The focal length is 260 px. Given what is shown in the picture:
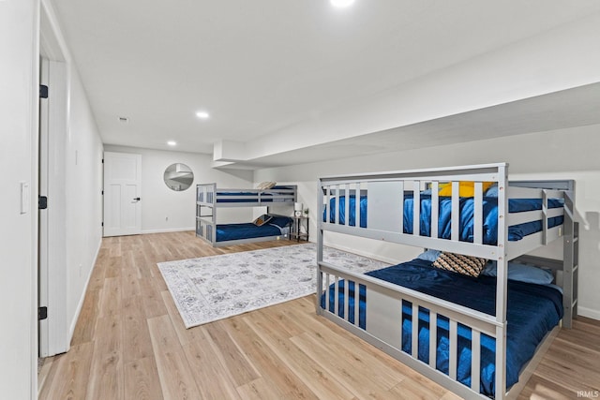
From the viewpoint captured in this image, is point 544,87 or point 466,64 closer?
point 544,87

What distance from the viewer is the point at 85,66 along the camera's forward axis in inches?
93.0

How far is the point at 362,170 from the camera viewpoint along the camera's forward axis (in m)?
4.61

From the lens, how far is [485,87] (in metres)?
2.06

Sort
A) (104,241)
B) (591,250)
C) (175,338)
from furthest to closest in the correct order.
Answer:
(104,241) > (591,250) > (175,338)

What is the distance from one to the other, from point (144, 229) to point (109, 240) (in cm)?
91

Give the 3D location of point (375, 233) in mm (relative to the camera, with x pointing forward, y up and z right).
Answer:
(1980, -254, 569)

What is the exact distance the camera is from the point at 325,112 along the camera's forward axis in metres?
3.52

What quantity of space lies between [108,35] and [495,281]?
375 cm

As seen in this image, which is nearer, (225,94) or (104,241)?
(225,94)

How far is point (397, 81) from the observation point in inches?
101

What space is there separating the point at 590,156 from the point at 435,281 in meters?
1.86

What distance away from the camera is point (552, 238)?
212cm

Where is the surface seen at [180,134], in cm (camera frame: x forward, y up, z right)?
(492, 123, -224)

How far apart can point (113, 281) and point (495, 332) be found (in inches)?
148

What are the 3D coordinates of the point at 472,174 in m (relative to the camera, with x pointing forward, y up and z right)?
(1.47, 0.14, 0.96)

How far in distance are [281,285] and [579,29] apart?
3.25 m

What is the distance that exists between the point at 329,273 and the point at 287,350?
740 millimetres

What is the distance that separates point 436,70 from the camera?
7.64ft

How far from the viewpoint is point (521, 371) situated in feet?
5.17

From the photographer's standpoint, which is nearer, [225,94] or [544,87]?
[544,87]

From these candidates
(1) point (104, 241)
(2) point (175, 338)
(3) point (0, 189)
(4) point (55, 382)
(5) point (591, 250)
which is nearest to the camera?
(3) point (0, 189)

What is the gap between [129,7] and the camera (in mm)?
1622
